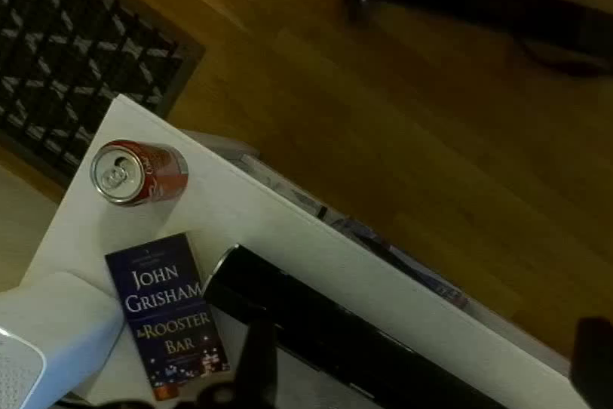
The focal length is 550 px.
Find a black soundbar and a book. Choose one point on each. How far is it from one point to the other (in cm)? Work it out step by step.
Black soundbar: pixel (251, 289), depth ~ 59.3 cm
Book: pixel (154, 272), depth ~ 64.9 cm
Gap in the image plane ~ 12.2 cm
Depth gap = 64.9 - 59.3 = 5.6 cm
Total distance = sqrt(gap in the image plane**2 + depth gap**2) = sqrt(12.2**2 + 5.6**2) = 13.4 cm
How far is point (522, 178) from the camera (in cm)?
116.9
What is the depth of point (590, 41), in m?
1.011
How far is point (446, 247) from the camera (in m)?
1.220
